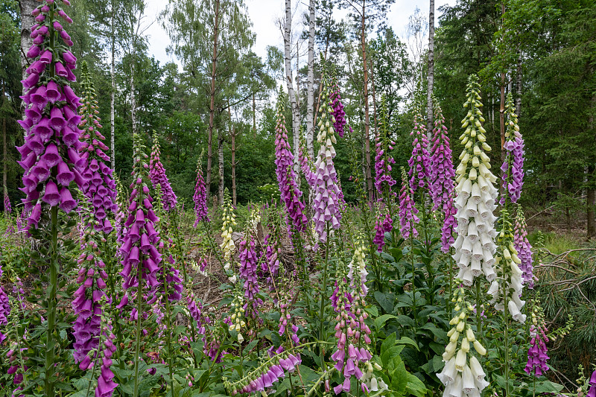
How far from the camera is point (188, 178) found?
24469 mm

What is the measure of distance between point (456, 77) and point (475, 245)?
16.2 metres

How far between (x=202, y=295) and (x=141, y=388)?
11.5ft

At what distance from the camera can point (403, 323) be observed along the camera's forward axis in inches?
133

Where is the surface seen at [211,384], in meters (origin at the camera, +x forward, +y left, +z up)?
(2.45, 0.65, -1.41)

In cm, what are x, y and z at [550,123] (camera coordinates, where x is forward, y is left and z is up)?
(1023, -798, 238)

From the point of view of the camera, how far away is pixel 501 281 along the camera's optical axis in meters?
2.11

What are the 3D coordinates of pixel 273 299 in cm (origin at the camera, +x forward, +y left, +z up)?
(331, 25, -103)

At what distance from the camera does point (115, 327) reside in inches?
85.0

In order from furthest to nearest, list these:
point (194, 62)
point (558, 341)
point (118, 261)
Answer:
point (194, 62), point (558, 341), point (118, 261)

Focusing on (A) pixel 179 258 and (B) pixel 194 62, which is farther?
(B) pixel 194 62

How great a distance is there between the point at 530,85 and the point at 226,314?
27.2 m

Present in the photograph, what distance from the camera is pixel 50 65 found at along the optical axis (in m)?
1.59

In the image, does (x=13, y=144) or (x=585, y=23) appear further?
(x=13, y=144)

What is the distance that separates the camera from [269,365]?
202cm

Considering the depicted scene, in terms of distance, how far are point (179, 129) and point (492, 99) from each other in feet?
77.5

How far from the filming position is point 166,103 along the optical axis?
99.0 feet

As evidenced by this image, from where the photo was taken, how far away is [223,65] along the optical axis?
16.1 m

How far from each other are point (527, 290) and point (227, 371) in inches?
156

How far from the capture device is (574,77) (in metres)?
9.65

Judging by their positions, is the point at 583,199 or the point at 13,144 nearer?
the point at 583,199

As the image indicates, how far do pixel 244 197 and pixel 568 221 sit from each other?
1956 cm

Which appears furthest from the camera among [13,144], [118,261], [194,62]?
[13,144]
